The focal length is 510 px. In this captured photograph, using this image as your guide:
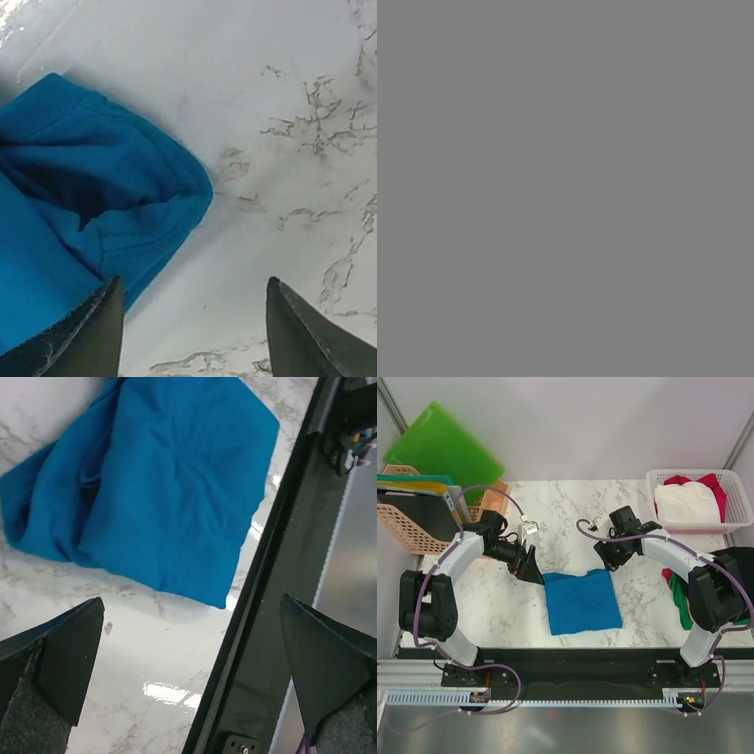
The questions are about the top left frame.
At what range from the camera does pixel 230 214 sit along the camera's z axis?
0.665 feet

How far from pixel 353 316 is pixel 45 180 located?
0.139 m

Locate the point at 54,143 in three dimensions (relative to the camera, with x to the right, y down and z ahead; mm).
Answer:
(-47, -15, 180)

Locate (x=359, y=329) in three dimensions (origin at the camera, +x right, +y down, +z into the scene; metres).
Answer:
(0.075, 0.062, 0.216)

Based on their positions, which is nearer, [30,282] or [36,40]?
[30,282]

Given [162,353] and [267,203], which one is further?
[162,353]

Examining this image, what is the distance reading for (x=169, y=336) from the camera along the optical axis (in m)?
0.221

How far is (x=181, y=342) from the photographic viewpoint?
0.222 m

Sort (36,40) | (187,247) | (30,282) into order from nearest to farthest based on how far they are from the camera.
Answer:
(30,282)
(36,40)
(187,247)

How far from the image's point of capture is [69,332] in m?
0.102

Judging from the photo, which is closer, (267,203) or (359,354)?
(359,354)

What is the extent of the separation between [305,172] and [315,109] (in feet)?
0.080

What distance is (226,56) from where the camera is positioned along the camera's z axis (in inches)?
7.28

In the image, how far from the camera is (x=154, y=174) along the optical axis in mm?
183

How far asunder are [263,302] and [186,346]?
4.1 cm

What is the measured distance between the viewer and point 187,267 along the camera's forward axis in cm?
21.0

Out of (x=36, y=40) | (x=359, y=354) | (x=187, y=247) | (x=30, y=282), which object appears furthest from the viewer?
(x=187, y=247)

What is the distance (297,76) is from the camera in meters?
0.186

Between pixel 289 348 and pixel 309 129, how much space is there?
0.104 metres

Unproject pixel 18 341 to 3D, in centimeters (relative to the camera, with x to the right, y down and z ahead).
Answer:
(-6.3, 5.7, 18.6)

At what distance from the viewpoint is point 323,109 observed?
189 mm
